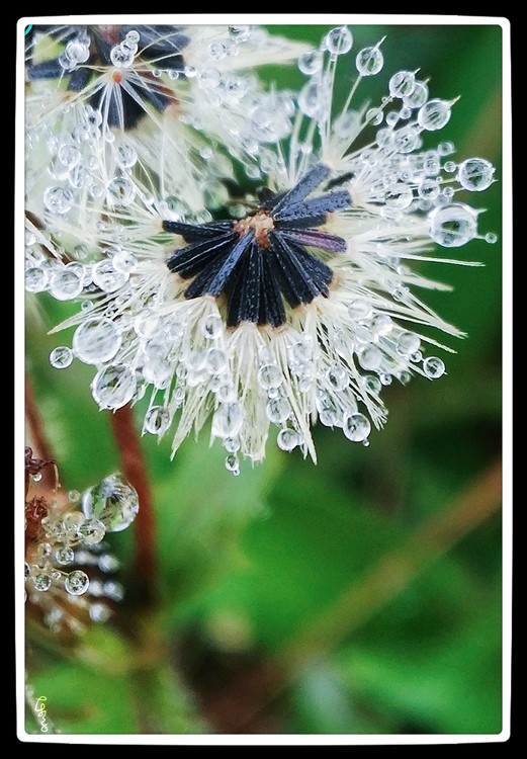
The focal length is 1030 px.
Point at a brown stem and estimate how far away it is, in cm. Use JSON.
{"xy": [145, 502], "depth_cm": 3.9}
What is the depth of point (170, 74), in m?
0.038
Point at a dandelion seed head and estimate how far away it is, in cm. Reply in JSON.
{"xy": [261, 261], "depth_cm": 3.8}
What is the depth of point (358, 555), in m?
0.039
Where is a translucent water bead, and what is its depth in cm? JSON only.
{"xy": [111, 503], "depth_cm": 3.9}
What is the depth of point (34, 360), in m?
0.039
